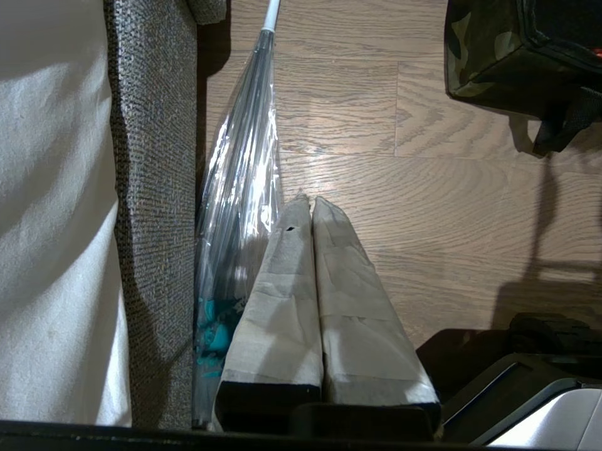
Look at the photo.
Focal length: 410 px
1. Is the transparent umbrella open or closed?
The transparent umbrella is closed.
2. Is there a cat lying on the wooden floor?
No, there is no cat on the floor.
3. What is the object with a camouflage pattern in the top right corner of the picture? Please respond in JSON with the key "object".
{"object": "bag"}
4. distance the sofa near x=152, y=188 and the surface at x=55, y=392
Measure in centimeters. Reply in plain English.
The real-world distance between the sofa near x=152, y=188 and the surface at x=55, y=392 is approximately 15.9 cm.
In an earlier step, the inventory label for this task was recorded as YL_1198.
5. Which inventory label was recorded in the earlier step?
The inventory label recorded in the earlier step was YL_1198.
